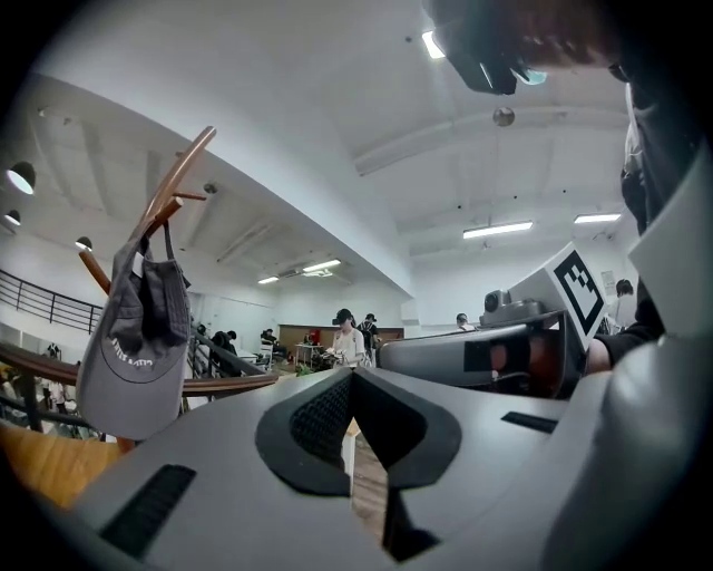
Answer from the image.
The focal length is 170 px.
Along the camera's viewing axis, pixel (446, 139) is 136 cm out.
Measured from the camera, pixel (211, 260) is 448 cm away.
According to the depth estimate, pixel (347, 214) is 164 cm from the camera.
